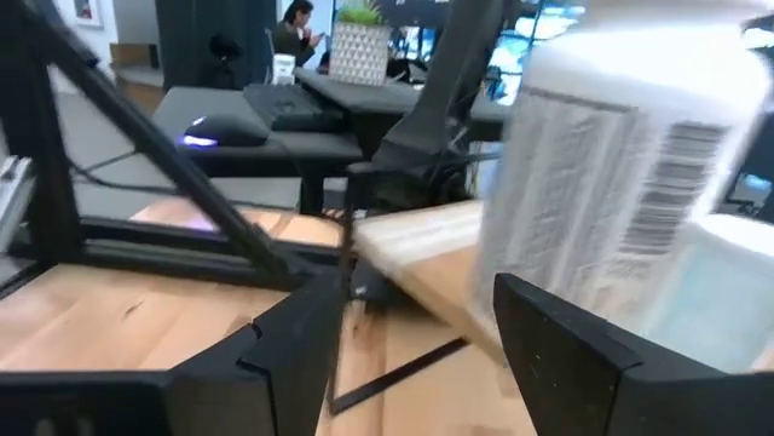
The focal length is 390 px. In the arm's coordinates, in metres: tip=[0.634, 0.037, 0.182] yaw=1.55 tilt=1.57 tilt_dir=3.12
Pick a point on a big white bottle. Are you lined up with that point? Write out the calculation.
Big white bottle: pixel (643, 91)
Going straight down, the gripper lands: below the image
Gap right in the image ≈ 0.049 m
Gap up in the image ≈ 0.008 m
Image right, in the arm's axes = (cos(yaw), sin(yaw)) = (cos(1.55), sin(1.55)) = (0.021, 1.000)
Image up, in the arm's axes = (-sin(yaw), cos(yaw)) = (-1.000, 0.021)
Move = gap right × image right + gap up × image up = 0.049 × (0.021, 1.000) + 0.008 × (-1.000, 0.021) = (-0.007, 0.049) m
Target = tip + move = (0.634, 0.037) + (-0.007, 0.049) = (0.627, 0.086) m
Distance to move = √((-0.007)² + 0.049²) = 0.049 m
Lined up (within 0.02 m)? 0.049 ≥ 0.02, so no
